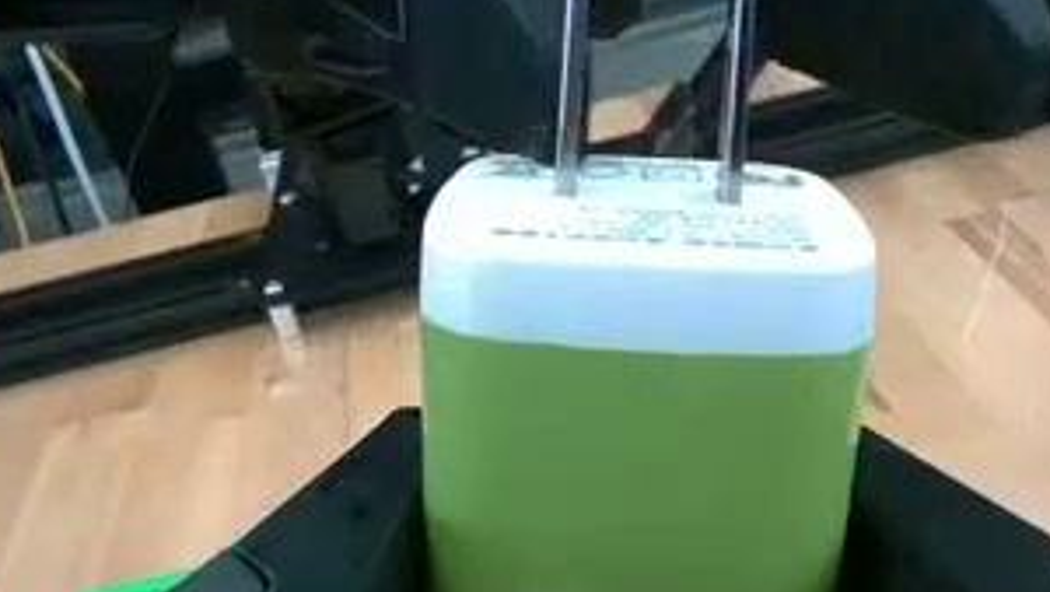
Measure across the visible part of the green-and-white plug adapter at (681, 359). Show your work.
Real size: about 3.1 cm
Edge pixels: (421, 359), (869, 359)
Apparent size = 869 - 421 = 448 px
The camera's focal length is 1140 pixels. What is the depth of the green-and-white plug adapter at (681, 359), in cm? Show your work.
Distance = focal length * real size / apparent size = 1140 * 3.1 / 448 = 7.9 cm
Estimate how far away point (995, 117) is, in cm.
10.2
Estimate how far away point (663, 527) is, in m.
0.079
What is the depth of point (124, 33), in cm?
17.2
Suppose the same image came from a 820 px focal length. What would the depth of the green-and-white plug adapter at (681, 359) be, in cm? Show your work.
Distance = focal length * real size / apparent size = 820 * 3.1 / 448 = 5.7 cm
